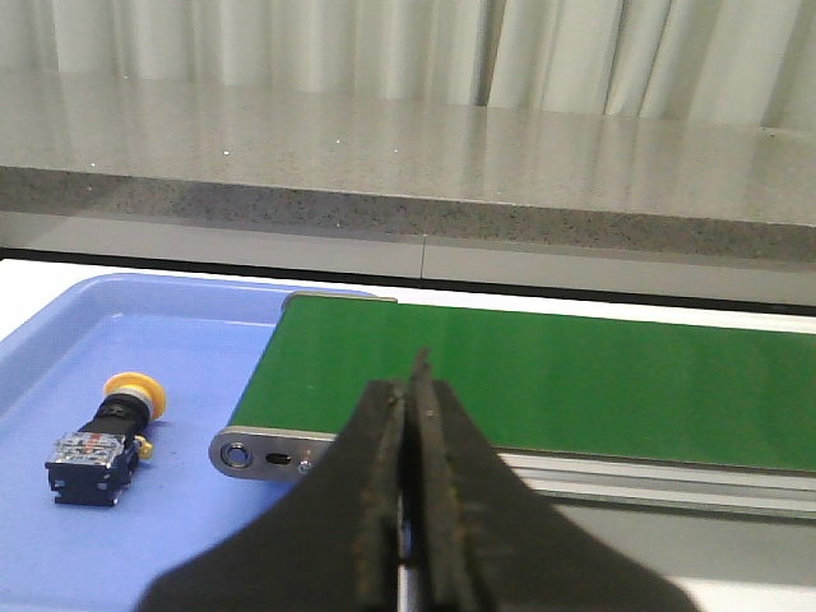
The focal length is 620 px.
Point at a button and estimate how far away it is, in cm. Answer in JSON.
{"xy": [107, 432], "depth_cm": 35.2}
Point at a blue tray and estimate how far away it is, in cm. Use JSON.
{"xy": [77, 330], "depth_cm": 49.0}
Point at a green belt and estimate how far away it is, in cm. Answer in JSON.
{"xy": [574, 381], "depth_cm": 36.9}
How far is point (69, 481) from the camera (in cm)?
33.2
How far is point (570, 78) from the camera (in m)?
1.142
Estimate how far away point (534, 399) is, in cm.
34.9
